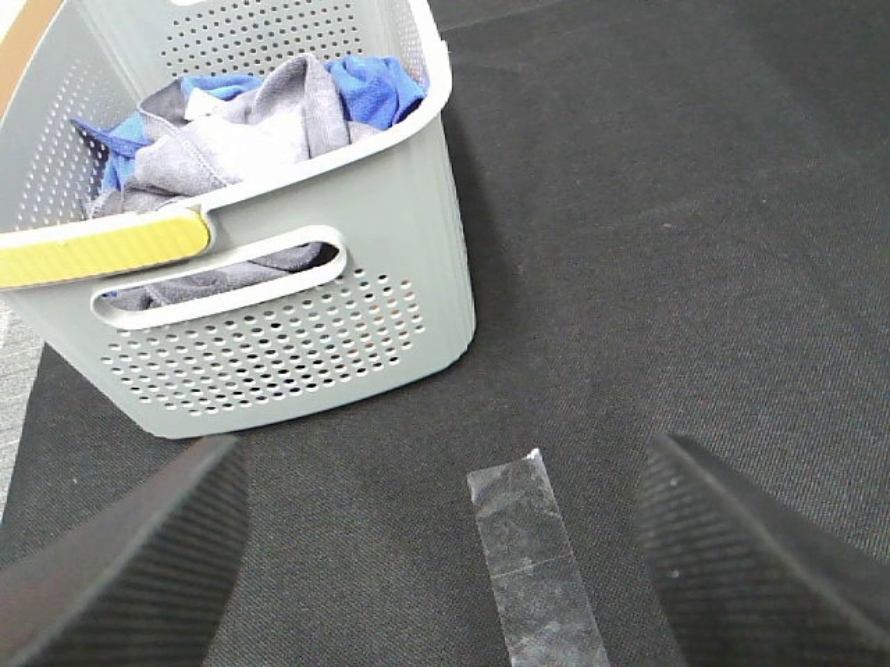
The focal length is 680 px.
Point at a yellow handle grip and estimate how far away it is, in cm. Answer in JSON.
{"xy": [104, 249], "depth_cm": 29.1}
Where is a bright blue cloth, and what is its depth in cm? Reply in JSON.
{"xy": [369, 86], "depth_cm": 50.2}
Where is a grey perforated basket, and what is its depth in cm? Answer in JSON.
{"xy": [321, 335], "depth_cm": 37.8}
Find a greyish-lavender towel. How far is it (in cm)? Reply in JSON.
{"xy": [244, 132], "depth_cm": 44.2}
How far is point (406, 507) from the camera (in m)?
0.390
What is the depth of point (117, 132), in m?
0.527
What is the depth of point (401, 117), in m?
0.515
